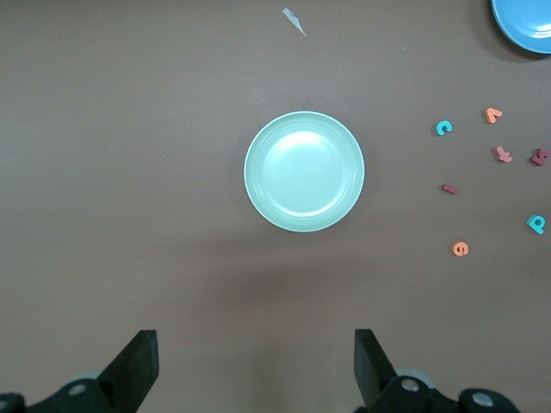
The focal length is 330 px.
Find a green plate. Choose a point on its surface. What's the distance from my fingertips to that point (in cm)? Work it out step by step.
Where the fingertips would meet: at (257, 336), depth: about 16.4 cm
Green plate: at (304, 172), depth: about 56.7 cm
Forward = object depth - fingertip depth = 56.7 - 16.4 = 40.3 cm
Right of the fingertips: about 5.5 cm
Down from the fingertips: about -12.6 cm
Total distance = sqrt(forward^2 + right^2 + down^2) = sqrt(40.3^2 + 5.5^2 + (-12.6)^2) = 42.6 cm
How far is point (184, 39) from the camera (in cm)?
54.0
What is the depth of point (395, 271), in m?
0.596
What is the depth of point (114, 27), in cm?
53.8
